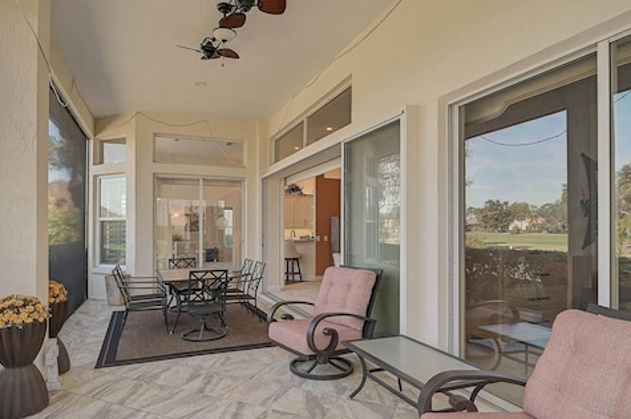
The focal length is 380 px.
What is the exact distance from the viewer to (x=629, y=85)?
2.10 metres

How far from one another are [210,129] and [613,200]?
640 cm

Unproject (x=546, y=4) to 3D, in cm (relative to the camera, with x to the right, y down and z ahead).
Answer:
(132, -117, 238)

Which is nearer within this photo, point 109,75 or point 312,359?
point 312,359

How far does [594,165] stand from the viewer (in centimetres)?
222

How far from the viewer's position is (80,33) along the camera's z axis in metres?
3.96

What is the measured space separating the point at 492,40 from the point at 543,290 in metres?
1.67

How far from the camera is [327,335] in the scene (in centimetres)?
310

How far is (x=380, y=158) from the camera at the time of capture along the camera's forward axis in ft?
12.8

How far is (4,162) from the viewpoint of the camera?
2.64 m

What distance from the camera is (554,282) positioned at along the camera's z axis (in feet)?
7.95

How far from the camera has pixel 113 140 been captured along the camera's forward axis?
6922 millimetres

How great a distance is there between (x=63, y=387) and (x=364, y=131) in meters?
3.57

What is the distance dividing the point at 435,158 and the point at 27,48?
10.6ft

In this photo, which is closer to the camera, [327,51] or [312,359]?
[312,359]

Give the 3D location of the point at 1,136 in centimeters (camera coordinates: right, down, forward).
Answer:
(-231, -54, 265)

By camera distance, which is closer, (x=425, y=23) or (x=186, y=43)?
(x=425, y=23)

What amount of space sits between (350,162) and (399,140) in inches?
35.1

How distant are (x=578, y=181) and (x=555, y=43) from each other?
2.59 feet

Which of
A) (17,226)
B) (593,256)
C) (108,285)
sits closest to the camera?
(593,256)

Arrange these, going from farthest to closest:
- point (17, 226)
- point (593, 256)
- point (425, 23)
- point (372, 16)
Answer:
point (372, 16) → point (425, 23) → point (17, 226) → point (593, 256)

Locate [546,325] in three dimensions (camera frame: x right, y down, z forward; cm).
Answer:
(143, 73, 245)

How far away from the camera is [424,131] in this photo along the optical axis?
3318 millimetres
